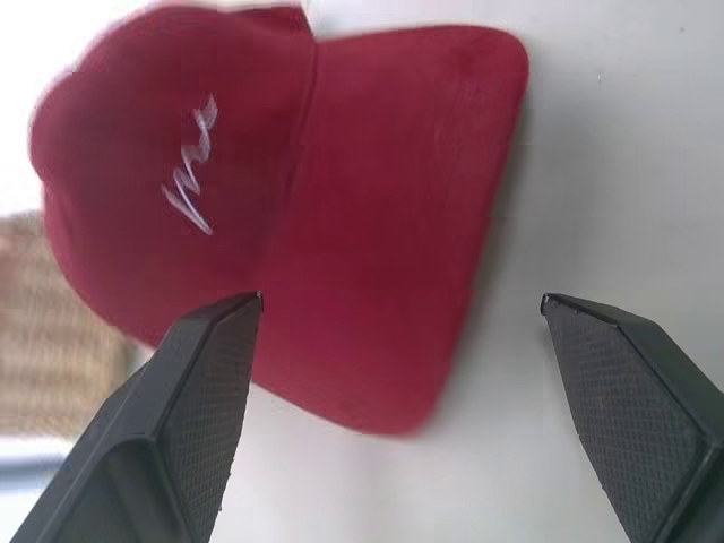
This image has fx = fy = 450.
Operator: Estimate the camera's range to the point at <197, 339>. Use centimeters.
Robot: Roughly 6.9 centimeters
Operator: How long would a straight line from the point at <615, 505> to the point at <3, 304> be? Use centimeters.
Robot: Roughly 48.6 centimeters
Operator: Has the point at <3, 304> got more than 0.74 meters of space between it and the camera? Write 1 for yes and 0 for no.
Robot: 0
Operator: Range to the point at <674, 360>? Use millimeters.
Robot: Roughly 67 millimeters
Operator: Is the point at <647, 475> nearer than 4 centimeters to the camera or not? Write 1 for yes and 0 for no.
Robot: 0
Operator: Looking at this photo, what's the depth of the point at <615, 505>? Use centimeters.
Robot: Roughly 7.3 centimeters
